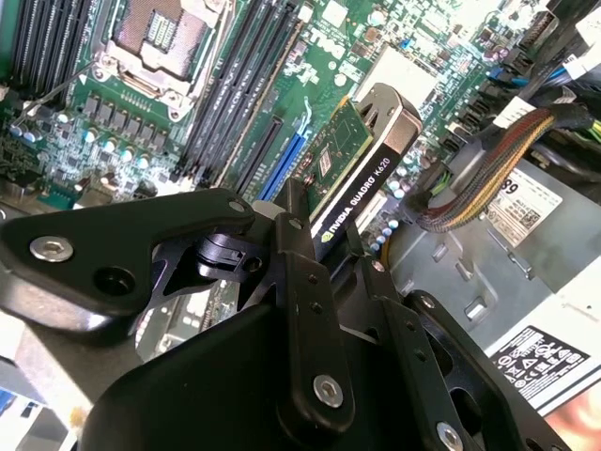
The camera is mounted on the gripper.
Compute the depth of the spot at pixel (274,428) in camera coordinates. 6.1 centimeters
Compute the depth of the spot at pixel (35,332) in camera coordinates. 6.1 centimeters
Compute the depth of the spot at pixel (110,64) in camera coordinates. 25.1 centimeters
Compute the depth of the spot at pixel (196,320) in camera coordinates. 26.1 centimeters
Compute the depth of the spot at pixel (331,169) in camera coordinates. 14.5 centimeters
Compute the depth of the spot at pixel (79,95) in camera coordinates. 26.5 centimeters
